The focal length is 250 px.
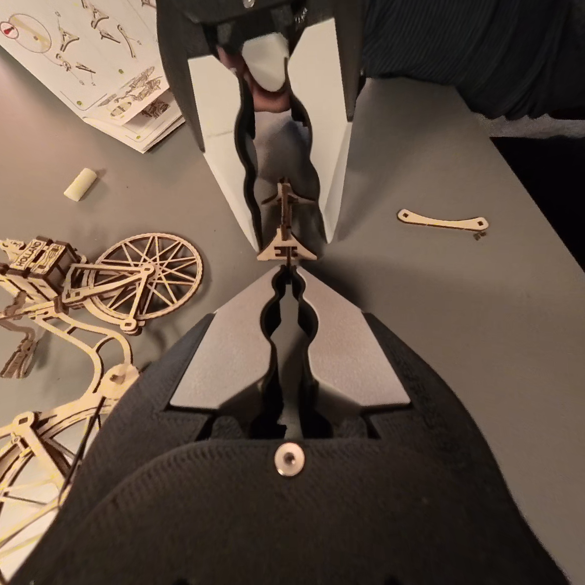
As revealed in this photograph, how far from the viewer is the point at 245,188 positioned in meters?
0.14

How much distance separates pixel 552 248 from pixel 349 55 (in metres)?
0.17

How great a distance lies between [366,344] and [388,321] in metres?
0.07

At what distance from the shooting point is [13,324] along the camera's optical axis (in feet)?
0.47

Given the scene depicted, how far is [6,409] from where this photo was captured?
0.483ft

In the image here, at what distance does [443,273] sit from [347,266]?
6.1 centimetres

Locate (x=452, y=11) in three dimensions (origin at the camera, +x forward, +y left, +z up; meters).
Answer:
(0.175, -0.114, 0.200)

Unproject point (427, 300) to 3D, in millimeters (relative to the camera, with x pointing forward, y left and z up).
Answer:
(152, -84, -5)

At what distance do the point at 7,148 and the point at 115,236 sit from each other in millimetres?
163

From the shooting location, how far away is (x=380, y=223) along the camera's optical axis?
0.17 meters

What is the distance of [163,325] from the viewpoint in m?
0.16

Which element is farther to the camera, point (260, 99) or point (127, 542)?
point (260, 99)

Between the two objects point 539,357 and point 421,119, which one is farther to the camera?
point 421,119

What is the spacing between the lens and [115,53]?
23.4 cm

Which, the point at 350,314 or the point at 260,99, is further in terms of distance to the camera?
the point at 260,99

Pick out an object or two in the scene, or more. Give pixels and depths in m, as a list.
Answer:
- instruction booklet [94,63]: 0.227 m
- built wooden bicycle model [149,275]: 0.156 m
- small pale cylinder [79,188]: 0.196 m
- loose curved wooden strip [443,223]: 0.165 m
- grey table [443,332]: 0.145 m
- dark sleeve [475,47]: 0.188 m

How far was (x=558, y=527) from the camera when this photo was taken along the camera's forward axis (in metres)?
0.11

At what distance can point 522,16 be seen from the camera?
0.18 metres
